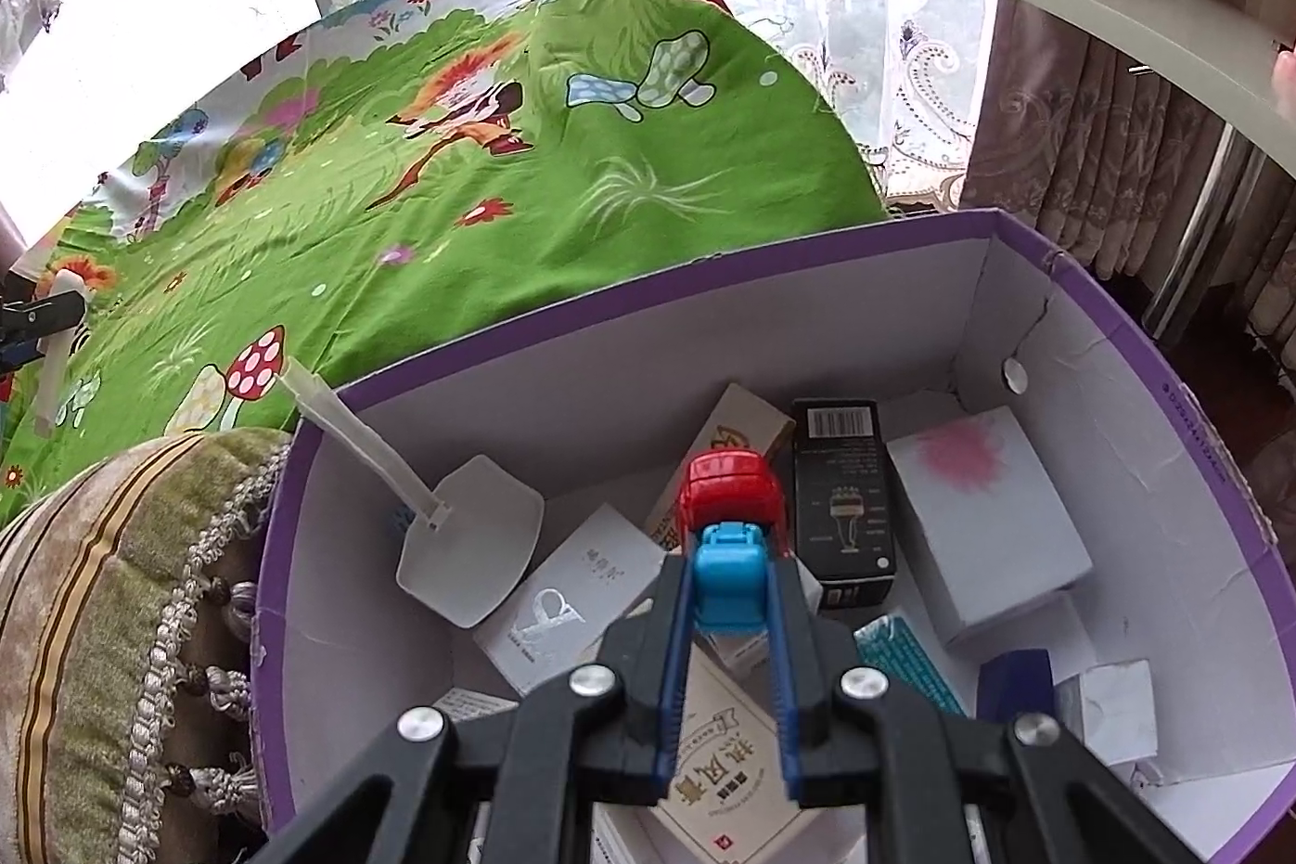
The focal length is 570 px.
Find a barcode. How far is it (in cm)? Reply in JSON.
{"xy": [824, 421], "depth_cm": 24.4}
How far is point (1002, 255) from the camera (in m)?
0.213
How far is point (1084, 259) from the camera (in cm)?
88.1
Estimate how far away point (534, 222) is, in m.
0.246
